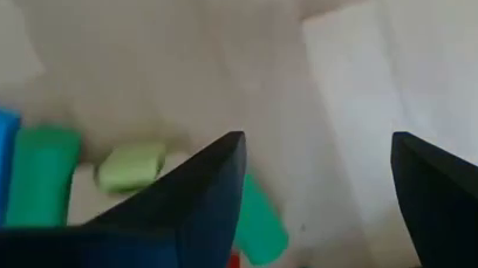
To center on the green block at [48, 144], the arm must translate left.
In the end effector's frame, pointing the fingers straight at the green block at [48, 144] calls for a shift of 137 millimeters to the left and 44 millimeters down.
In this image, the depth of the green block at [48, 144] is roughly 201 millimeters.
